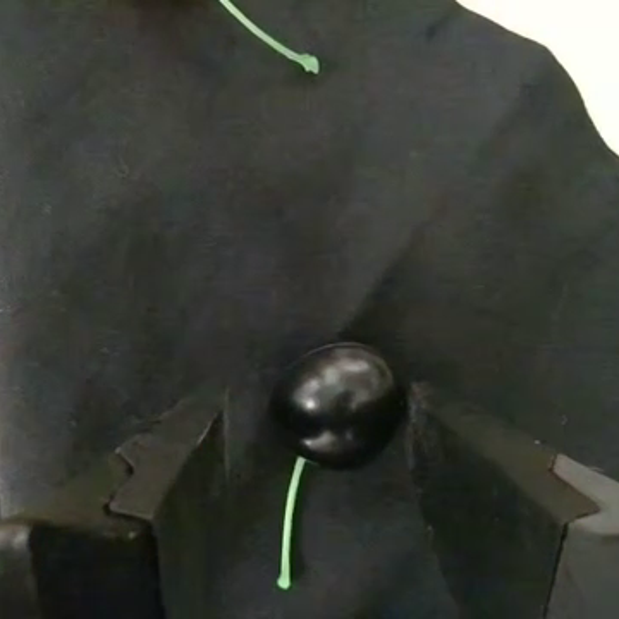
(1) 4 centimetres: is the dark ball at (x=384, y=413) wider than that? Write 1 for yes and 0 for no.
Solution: 0
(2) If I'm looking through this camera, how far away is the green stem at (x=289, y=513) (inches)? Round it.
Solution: I'd say 5 inches.
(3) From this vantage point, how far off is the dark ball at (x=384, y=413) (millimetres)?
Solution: 106 millimetres from the camera.
